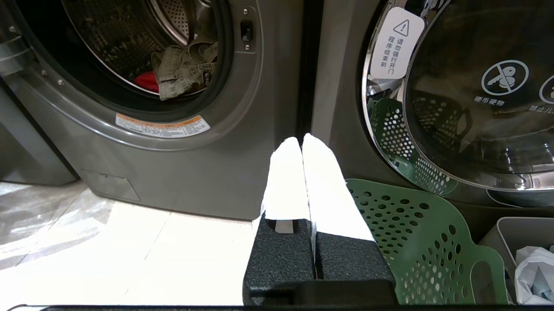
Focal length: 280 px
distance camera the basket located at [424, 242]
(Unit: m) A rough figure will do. Maybe 0.61 m.
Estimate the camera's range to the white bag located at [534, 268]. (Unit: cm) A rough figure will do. Its depth is about 43 cm.
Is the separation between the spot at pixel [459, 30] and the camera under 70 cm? Yes
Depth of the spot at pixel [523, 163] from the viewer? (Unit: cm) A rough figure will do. Somewhere near 47 cm.
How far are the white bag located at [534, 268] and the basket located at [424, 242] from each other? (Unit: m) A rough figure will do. Estimated: 0.19 m.
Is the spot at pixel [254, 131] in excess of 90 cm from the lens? No
